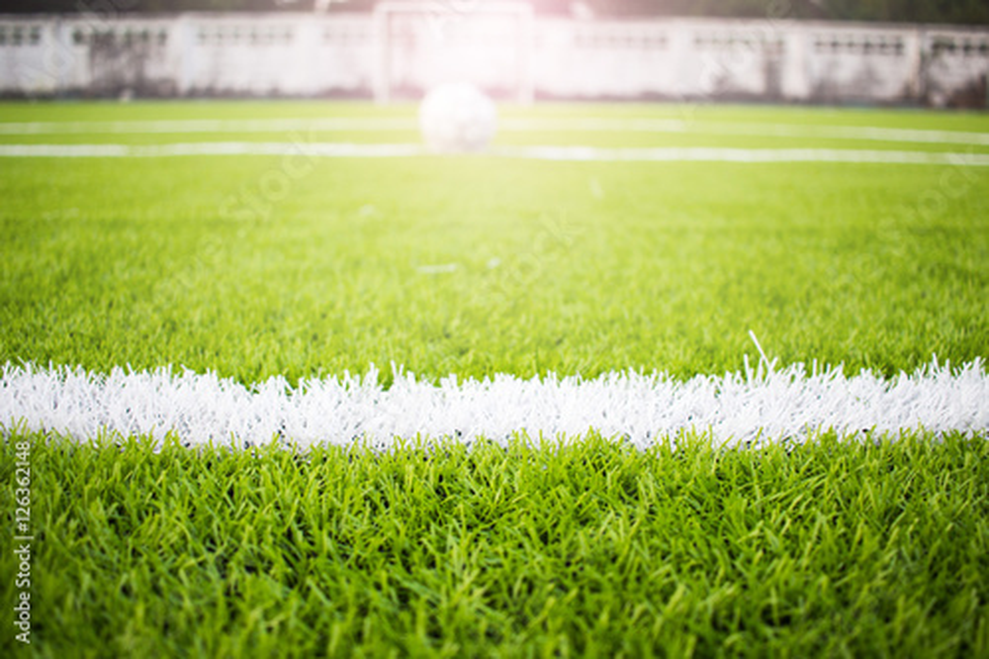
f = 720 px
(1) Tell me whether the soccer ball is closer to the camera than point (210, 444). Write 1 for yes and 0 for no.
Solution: 0
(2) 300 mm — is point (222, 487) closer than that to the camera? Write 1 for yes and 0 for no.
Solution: 0
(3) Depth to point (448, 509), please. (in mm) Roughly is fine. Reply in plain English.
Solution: The depth of point (448, 509) is 596 mm.
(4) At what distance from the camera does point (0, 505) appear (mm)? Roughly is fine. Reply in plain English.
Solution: The distance between the lens and point (0, 505) is 584 mm.
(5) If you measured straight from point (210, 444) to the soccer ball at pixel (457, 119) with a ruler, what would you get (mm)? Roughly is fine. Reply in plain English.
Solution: A straight line from point (210, 444) to the soccer ball at pixel (457, 119) would be 1568 mm long.
